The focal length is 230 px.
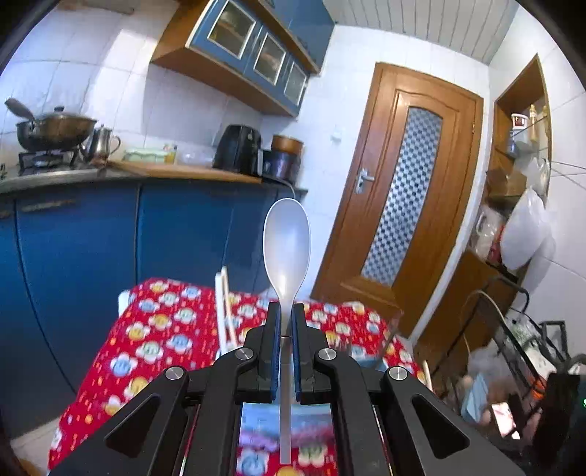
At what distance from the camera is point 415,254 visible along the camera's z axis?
1.37 metres

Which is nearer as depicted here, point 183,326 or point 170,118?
point 183,326

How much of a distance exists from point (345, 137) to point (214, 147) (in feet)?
2.94

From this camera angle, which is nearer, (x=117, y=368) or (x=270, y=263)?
(x=270, y=263)

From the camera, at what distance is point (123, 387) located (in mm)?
189

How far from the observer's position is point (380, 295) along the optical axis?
4.975ft

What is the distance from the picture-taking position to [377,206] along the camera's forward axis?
141.2 centimetres

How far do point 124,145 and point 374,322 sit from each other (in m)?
1.22

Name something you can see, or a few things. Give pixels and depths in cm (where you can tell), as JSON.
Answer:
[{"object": "wooden door", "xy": [403, 190], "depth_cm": 132.9}, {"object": "air fryer", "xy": [238, 148], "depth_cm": 111.3}, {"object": "white plastic spoon", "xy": [286, 241], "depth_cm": 12.9}, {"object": "cluttered wire rack", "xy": [519, 347]}, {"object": "wok", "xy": [55, 128]}, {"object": "kettle", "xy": [102, 143]}]

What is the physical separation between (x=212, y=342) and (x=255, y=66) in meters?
1.26

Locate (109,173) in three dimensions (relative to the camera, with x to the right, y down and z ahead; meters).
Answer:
(-0.461, -0.199, 0.425)

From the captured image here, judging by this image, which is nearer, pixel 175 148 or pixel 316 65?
pixel 175 148

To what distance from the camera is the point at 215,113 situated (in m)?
1.18

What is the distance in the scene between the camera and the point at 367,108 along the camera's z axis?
1279mm

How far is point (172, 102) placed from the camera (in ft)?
2.91

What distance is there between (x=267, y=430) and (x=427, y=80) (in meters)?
1.94

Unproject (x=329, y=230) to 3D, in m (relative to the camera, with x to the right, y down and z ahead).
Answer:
(0.293, -0.148, 1.602)

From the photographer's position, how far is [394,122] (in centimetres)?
123.3
